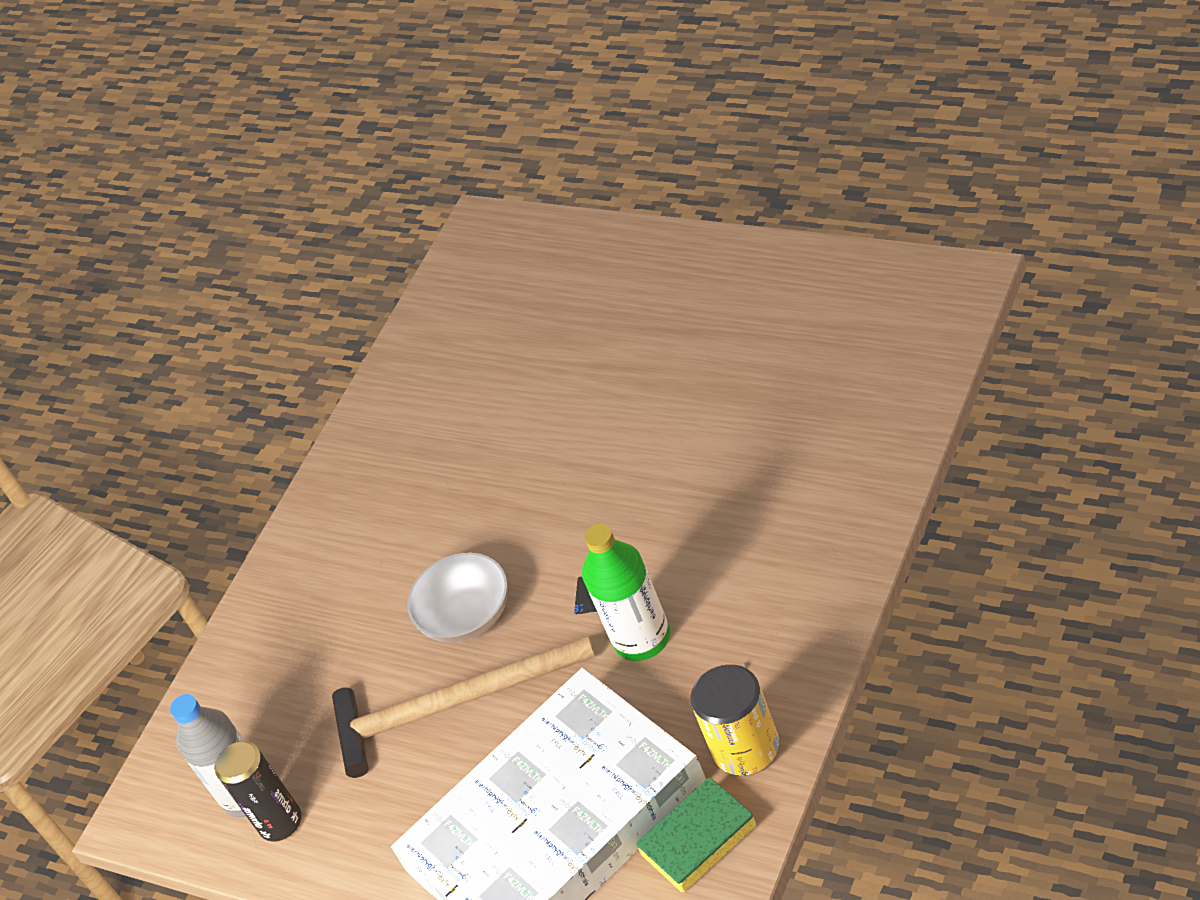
[request] What is the distance between the box at (553,803) and the sponge at (696,834), measured point to point?
[reply] 0.5 ft
[request] From end to end, how long is the sponge at (696,834)?
[reply] 0.4 ft
[request] Can the hand, opened 0.14 ft, get around the sponge at (696,834)? Return a boolean.
[reply] false
[request] Edge to edge, how wide is the bowl?
[reply] 0.4 ft
[request] Can you tell whether the can at (258,791) is broader than 0.4 ft? Return a boolean.
[reply] false
